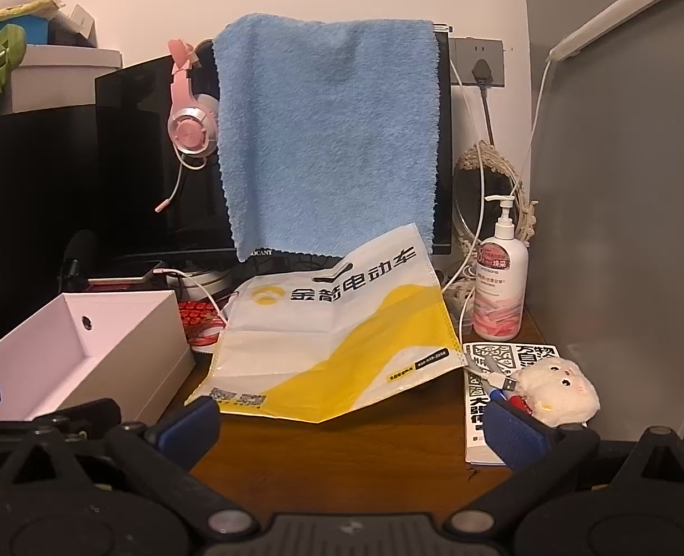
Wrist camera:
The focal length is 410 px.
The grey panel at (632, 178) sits 0.29 metres from the camera.
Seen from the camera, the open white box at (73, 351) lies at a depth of 0.53 metres.
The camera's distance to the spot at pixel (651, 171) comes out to 0.26 metres.
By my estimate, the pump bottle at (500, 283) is 0.51 metres from the camera.
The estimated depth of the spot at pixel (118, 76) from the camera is 0.58 metres.
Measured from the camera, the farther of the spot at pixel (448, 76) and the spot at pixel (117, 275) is the spot at pixel (117, 275).
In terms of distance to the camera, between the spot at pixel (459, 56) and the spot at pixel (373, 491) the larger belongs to the spot at pixel (459, 56).
